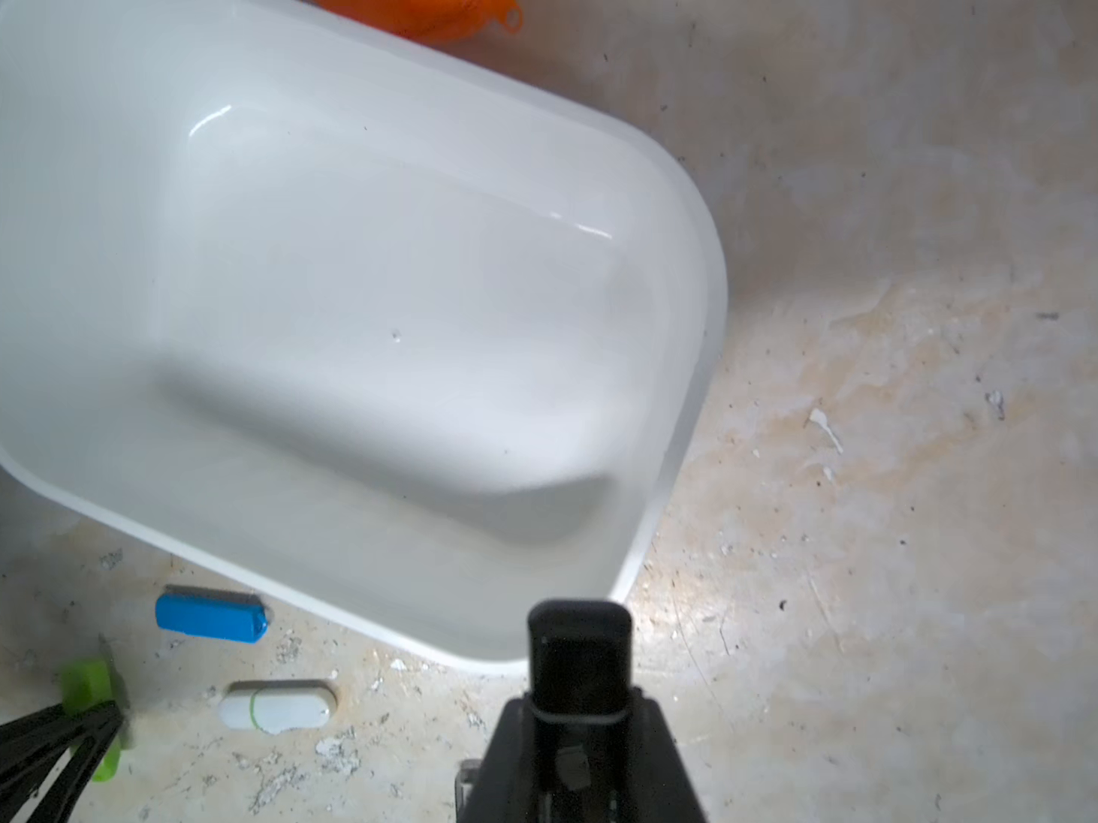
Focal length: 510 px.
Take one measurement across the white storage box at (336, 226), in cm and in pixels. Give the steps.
Actual size ≈ 16.6 cm
Opposite edges: (209, 568), (405, 41)
Apparent size = √((405 − 209)² + (568 − 41)²) = 562 px
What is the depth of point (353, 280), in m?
0.21
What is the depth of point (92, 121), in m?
0.20
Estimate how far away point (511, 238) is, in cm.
20.5
